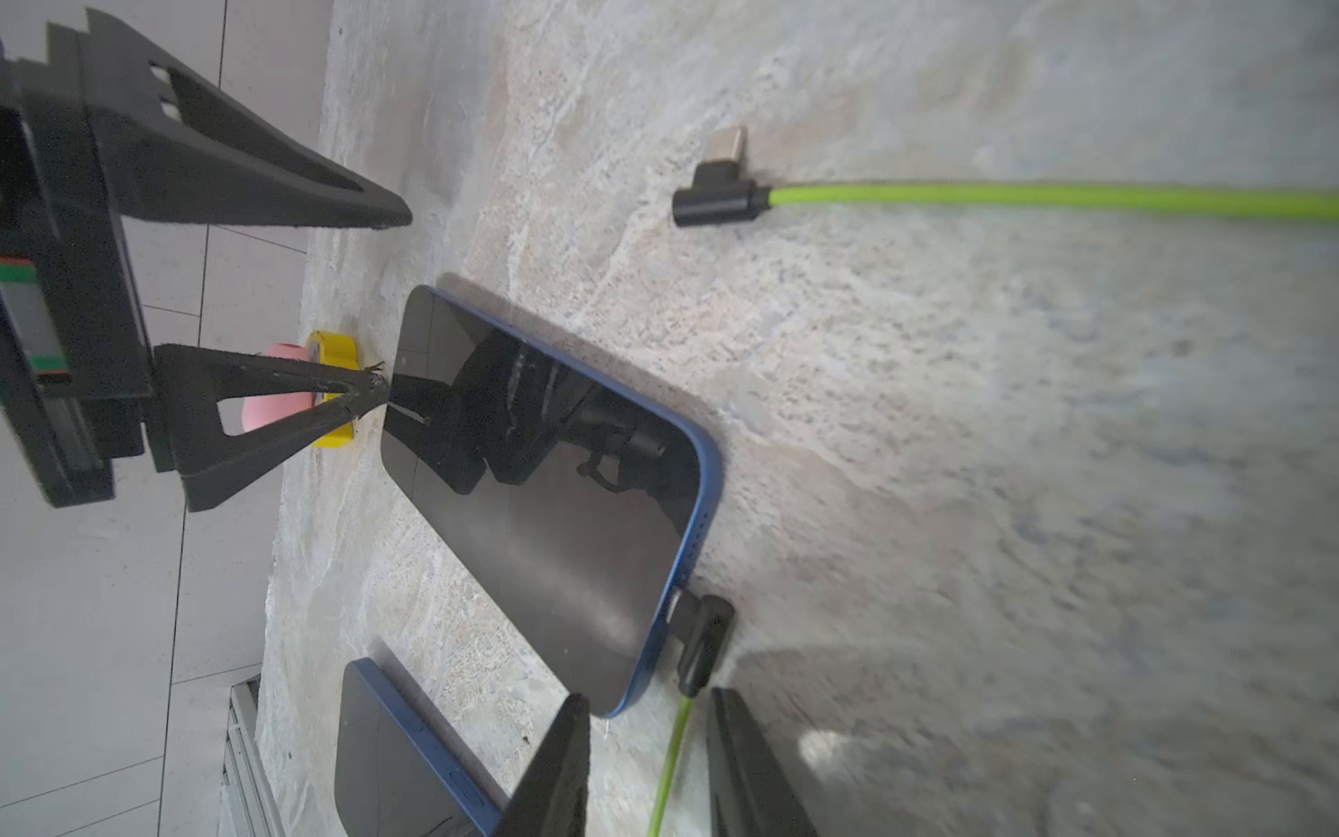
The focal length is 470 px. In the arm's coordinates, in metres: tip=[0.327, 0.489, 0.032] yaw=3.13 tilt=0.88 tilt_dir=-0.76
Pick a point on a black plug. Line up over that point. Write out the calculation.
Black plug: at (698, 637)
Where the gripper would land: (673, 715)
Error right in the picture ≈ 0.004 m
Error up in the picture ≈ 0.014 m
Picture right, in the arm's axes = (cos(yaw), sin(yaw)) = (cos(3.13), sin(3.13)) = (-1.000, 0.012)
Picture up, in the arm's axes = (-sin(yaw), cos(yaw)) = (-0.012, -1.000)
Move = error right * picture right + error up * picture up = 0.004 * (-1.000, 0.012) + 0.014 * (-0.012, -1.000) = (-0.004, -0.014) m
Target = tip + move = (0.327, 0.489) + (-0.004, -0.014) = (0.323, 0.475) m
Length of the move = sqrt((-0.004)^2 + (-0.014)^2) = 0.015 m
Lined up before the move (within 0.02 m)? 0.015 < 0.02, so yes
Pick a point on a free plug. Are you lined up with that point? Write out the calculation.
Free plug: at (716, 197)
Where the gripper would land: (673, 715)
Error right in the picture ≈ 0.012 m
Error up in the picture ≈ 0.098 m
Picture right, in the arm's axes = (cos(yaw), sin(yaw)) = (cos(3.13), sin(3.13)) = (-1.000, 0.012)
Picture up, in the arm's axes = (-sin(yaw), cos(yaw)) = (-0.012, -1.000)
Move = error right * picture right + error up * picture up = 0.012 * (-1.000, 0.012) + 0.098 * (-0.012, -1.000) = (-0.013, -0.098) m
Target = tip + move = (0.327, 0.489) + (-0.013, -0.098) = (0.314, 0.391) m
Length of the move = sqrt((-0.013)^2 + (-0.098)^2) = 0.099 m
Lined up (within 0.02 m)? 0.099 >= 0.02, so no
